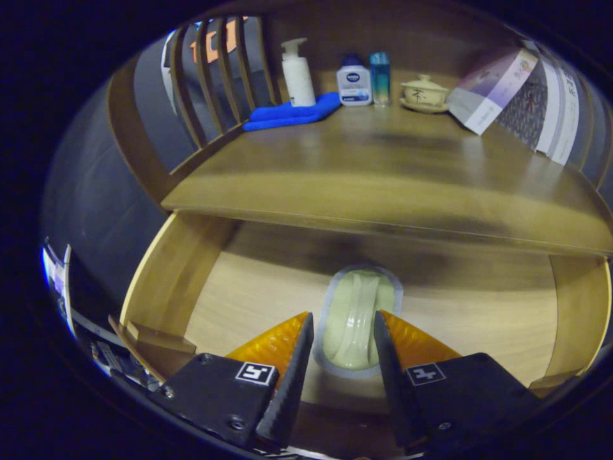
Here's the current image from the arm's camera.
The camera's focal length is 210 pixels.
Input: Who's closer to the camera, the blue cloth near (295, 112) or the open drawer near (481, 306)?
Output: The open drawer is closer.
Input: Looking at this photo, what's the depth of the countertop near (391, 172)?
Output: 13.7 centimetres or so.
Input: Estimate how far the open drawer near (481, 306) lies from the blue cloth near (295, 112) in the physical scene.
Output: Somewhere around 38.2 centimetres.
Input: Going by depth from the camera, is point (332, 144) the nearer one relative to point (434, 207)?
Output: no
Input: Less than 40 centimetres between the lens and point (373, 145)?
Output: yes
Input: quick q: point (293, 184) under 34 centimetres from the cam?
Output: yes
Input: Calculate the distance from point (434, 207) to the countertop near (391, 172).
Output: About 4.8 centimetres, straight-line.
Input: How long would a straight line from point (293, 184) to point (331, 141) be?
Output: The distance is about 8.8 centimetres.
